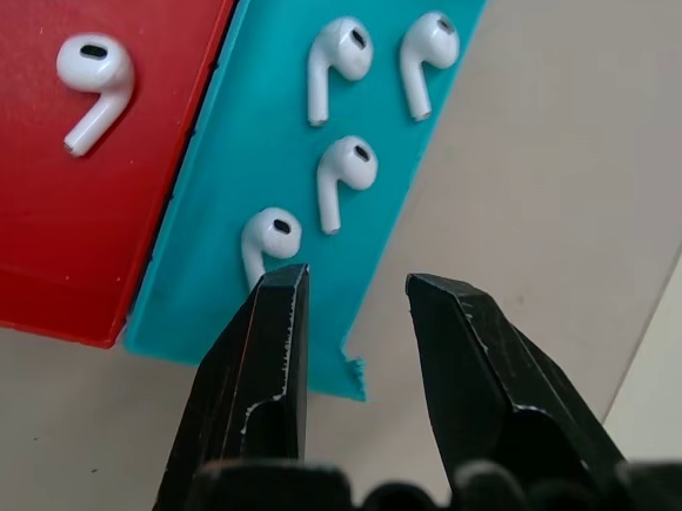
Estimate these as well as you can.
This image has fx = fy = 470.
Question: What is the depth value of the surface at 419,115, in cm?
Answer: 15.6 centimeters.

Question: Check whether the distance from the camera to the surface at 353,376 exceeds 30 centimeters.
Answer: No.

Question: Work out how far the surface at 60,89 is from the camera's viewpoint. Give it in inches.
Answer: 4.8 inches.

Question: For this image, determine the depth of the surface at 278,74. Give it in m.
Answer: 0.138 meters.

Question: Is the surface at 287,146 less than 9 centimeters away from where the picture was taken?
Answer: No.

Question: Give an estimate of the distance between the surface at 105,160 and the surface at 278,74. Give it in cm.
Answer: 5.6 centimeters.

